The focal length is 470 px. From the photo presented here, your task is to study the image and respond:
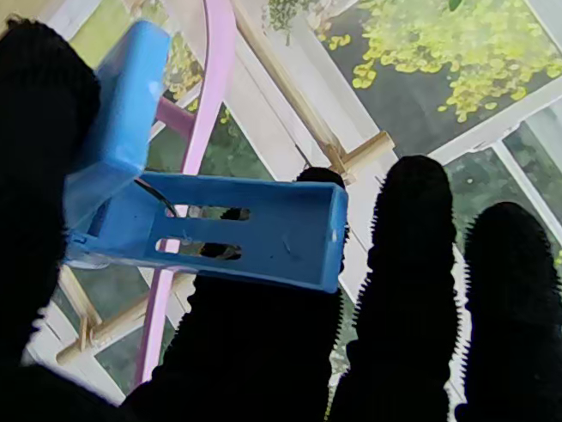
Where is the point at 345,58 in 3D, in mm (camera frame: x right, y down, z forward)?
(68, -168, 519)

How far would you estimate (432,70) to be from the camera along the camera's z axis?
1.610 ft

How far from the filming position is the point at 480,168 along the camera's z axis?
19.96 inches

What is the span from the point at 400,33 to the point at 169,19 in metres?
0.263

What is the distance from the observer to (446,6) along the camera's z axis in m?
0.465

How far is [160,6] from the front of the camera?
539mm

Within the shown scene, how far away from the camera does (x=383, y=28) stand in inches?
19.39

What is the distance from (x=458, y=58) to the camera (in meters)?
0.478

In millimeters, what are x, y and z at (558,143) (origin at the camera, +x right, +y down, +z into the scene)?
(256, -65, 473)

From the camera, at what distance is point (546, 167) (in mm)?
485

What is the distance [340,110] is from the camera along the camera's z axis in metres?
0.538

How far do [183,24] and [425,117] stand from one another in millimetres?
293

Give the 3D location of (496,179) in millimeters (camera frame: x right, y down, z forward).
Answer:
(214, -33, 505)

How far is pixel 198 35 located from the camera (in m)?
0.533

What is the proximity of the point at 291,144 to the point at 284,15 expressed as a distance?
15.3cm

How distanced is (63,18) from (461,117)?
51.3 centimetres

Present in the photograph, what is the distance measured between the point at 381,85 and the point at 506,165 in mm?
147
